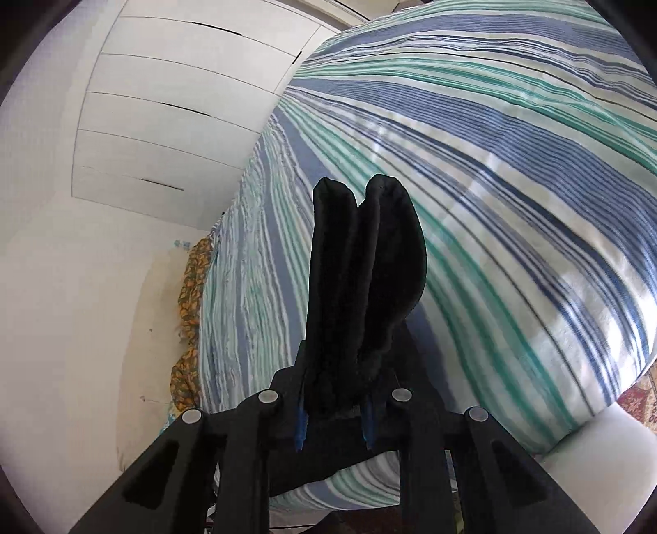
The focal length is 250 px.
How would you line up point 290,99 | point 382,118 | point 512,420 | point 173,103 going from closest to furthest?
point 512,420
point 382,118
point 290,99
point 173,103

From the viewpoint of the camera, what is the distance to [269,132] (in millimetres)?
1195

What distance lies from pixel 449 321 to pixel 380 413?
157 millimetres

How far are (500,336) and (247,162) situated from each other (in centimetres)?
237.9

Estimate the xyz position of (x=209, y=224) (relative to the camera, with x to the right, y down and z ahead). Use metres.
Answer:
(-1.282, -0.577, 2.383)

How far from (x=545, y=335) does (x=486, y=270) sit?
7.4cm

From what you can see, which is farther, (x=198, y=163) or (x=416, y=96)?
(x=198, y=163)

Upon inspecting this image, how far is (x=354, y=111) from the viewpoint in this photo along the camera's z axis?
1.435 feet

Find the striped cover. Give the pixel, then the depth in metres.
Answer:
(513,164), 0.167 metres

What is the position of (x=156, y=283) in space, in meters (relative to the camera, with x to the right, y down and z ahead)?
(-1.212, 0.026, 1.443)

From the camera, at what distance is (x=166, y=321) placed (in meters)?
1.30

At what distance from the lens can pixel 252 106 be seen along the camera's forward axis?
1702 millimetres

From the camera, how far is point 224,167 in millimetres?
2026

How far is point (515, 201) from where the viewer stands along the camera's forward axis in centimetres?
16.4

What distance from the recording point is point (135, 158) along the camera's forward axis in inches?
64.82

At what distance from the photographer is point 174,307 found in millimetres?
1388

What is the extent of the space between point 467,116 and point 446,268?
186mm

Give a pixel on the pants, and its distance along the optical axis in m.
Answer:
[361,263], 0.085 m

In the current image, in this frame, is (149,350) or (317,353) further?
(149,350)
